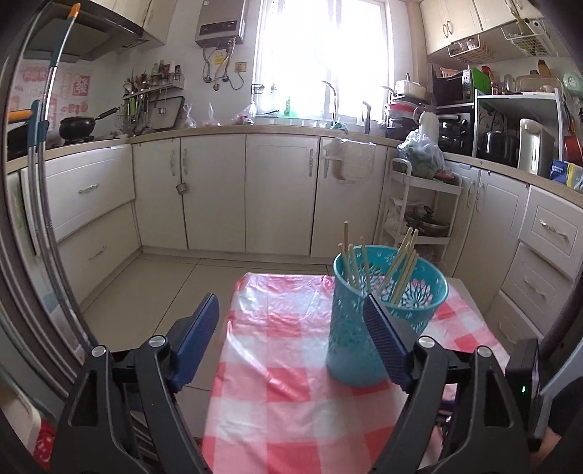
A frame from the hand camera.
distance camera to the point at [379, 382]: 24cm
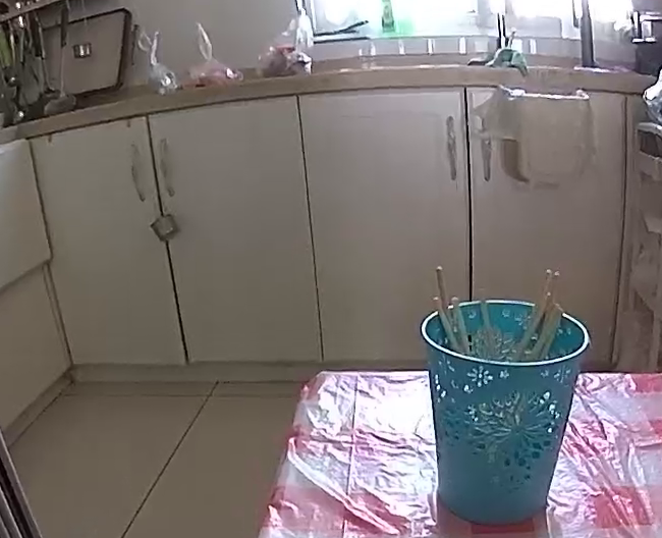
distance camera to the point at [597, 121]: 131cm
